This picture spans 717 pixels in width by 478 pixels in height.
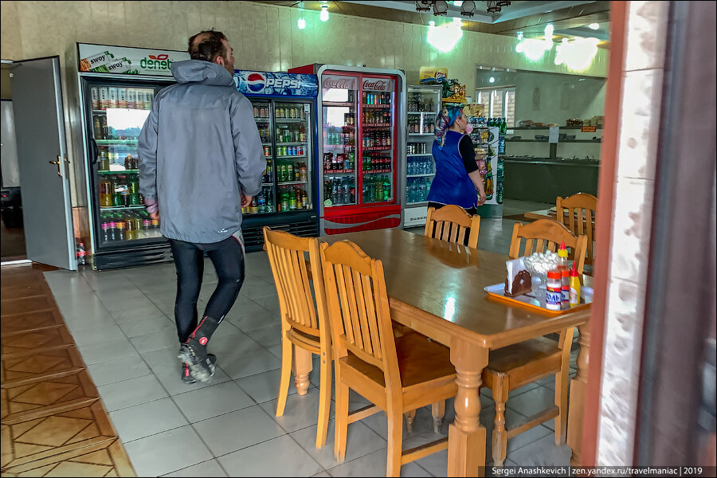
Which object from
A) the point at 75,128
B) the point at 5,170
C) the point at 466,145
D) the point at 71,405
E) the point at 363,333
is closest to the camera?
the point at 363,333

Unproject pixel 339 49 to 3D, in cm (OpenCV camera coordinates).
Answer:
(-26, -259, 766)

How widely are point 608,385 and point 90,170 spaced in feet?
17.3

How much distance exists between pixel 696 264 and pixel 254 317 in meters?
3.39

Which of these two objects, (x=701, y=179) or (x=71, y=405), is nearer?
(x=701, y=179)

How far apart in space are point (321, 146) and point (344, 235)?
3381 millimetres

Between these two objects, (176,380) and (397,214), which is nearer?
(176,380)

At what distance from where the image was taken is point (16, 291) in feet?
16.4

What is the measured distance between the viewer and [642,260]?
141 centimetres

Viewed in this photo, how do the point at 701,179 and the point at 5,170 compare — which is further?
the point at 5,170

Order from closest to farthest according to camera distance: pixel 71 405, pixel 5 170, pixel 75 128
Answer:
pixel 71 405 → pixel 75 128 → pixel 5 170

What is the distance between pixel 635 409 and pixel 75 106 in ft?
20.1

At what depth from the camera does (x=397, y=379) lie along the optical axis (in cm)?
203

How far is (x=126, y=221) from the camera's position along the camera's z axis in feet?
19.7

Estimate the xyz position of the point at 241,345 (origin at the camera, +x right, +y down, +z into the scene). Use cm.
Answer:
(-77, 70, 369)

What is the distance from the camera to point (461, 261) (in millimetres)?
2764

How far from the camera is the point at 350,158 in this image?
7.27 m

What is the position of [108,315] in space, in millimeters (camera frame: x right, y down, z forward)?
(-1923, 586, 4312)

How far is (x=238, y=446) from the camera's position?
2.46 metres

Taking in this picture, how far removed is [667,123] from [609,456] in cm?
89

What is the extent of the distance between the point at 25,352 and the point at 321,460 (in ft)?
7.78

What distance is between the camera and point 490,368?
2.21 meters

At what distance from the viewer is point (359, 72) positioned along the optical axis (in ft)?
23.0
